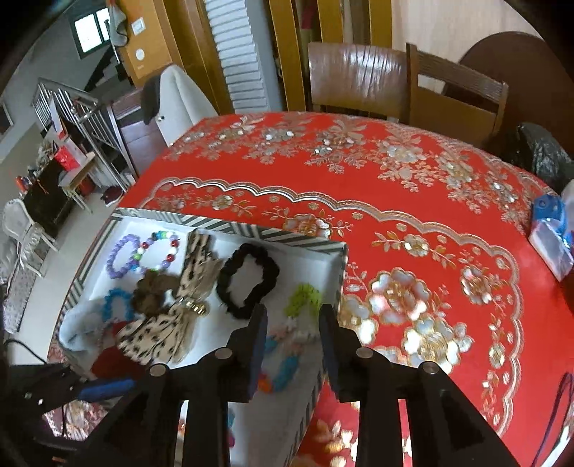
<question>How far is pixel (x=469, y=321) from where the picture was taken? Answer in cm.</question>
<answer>approximately 15.6cm</answer>
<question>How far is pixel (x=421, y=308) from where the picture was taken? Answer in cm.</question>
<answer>approximately 17.4cm</answer>
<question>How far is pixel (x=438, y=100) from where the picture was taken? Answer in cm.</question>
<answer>approximately 44.8cm</answer>
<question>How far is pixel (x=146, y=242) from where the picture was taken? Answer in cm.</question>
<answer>approximately 24.9cm</answer>
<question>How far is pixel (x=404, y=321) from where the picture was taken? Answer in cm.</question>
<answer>approximately 17.0cm</answer>
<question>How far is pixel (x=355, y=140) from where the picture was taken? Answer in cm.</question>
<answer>approximately 31.5cm</answer>
